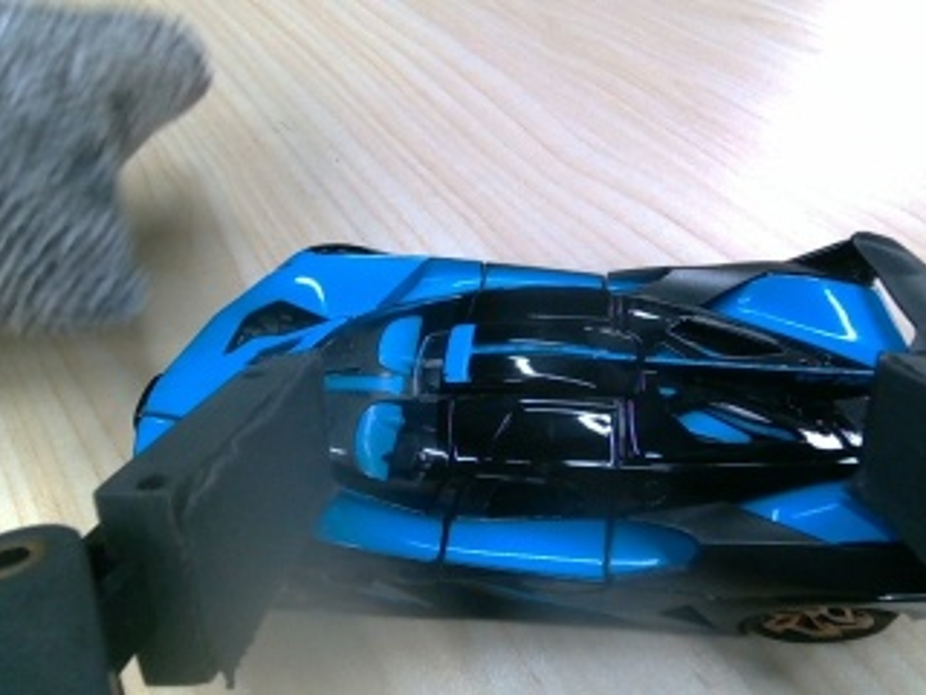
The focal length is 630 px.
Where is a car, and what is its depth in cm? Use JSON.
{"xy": [594, 427], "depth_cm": 9.5}
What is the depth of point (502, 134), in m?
0.201
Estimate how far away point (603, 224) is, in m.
0.174
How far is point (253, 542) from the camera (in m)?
0.069
